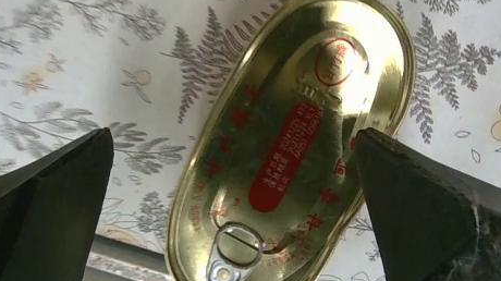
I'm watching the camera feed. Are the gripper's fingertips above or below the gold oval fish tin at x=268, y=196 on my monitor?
above
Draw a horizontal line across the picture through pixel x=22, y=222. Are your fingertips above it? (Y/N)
Y
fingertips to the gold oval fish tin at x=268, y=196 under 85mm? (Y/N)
Y
